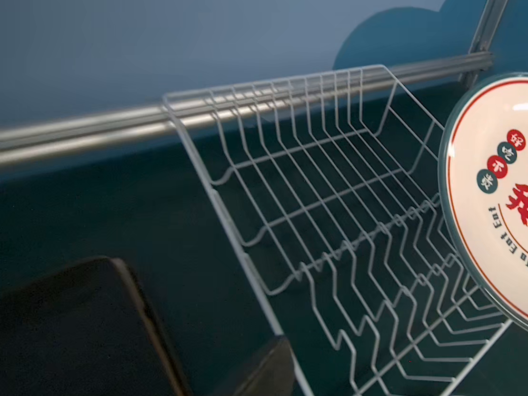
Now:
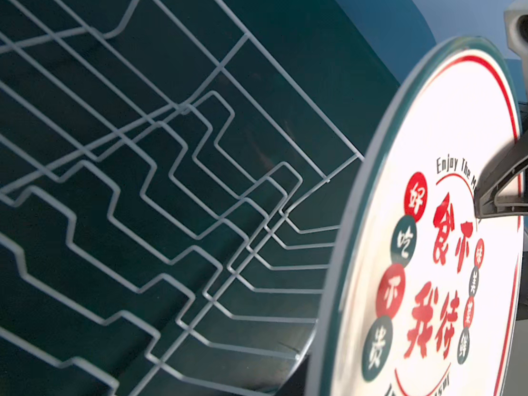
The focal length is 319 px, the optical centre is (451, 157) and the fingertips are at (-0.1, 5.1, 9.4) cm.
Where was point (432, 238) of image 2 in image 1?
out of view
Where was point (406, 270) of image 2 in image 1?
[508, 166]
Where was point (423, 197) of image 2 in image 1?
[522, 143]
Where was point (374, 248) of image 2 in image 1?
[484, 140]
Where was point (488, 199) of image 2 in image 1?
out of view
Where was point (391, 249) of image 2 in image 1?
[497, 150]
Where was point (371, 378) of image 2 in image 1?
[481, 189]
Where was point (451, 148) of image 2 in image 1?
out of view
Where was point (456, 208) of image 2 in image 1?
out of view
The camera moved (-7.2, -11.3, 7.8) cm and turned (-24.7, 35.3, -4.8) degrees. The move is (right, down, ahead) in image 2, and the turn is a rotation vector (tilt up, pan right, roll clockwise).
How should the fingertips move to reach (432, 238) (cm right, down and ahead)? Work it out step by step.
Match in image 1: out of view, so can't triangulate
Depth by eye: about 13.1 cm
Right of the camera: about -0.8 cm
Down from the camera: about 3.0 cm
From the fingertips = (right, down, depth) - fingertips = (-0.8, 3.0, 13.1) - (-0.1, 5.1, 9.4) = (-0.7, -2.1, 3.7) cm
Would the fingertips close on that exact spot? no
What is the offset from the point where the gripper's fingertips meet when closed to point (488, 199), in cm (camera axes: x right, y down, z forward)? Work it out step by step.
Match in image 1: out of view, so can't triangulate
Depth by eye: about 18.7 cm
Right of the camera: about 2.2 cm
Down from the camera: about 2.3 cm
From the fingertips = (right, down, depth) - fingertips = (2.2, 2.3, 18.7) - (-0.1, 5.1, 9.4) = (2.3, -2.8, 9.3) cm
Would the fingertips close on that exact spot? no
